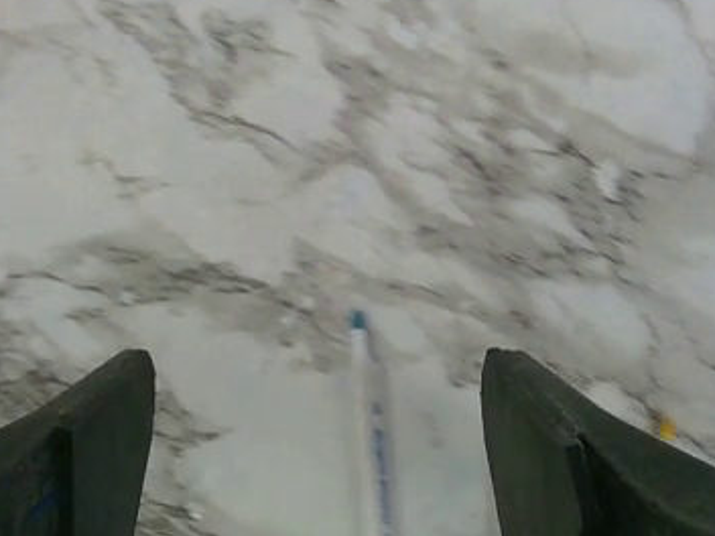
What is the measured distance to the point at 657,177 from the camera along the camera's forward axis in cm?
26.7

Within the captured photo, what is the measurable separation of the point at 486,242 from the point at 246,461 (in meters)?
0.113

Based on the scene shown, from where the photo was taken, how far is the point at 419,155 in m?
0.277

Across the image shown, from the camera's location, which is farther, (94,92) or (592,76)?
(94,92)

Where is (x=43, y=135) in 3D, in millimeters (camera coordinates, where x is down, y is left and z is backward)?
(-49, 116, -294)

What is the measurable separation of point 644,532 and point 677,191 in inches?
8.50

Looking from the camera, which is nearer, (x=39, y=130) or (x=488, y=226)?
(x=488, y=226)

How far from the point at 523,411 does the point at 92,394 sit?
0.063 meters

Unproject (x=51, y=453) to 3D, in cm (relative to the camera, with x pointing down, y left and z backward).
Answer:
(2.2, 3.7, -9.6)

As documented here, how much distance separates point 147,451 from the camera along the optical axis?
0.464 ft

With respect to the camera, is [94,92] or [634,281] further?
[94,92]

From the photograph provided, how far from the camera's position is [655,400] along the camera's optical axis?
10.43 inches

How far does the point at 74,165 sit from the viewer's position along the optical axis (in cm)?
29.3

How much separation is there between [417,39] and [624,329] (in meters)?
0.122

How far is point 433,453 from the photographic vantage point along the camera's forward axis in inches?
10.78

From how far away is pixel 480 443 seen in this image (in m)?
0.272

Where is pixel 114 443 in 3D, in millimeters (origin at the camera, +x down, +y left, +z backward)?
(27, 37, -121)

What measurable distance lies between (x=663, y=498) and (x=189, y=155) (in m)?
0.236

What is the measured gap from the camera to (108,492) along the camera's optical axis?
0.118 metres

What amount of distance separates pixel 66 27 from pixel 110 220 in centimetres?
7.4

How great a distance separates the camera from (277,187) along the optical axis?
0.928 ft
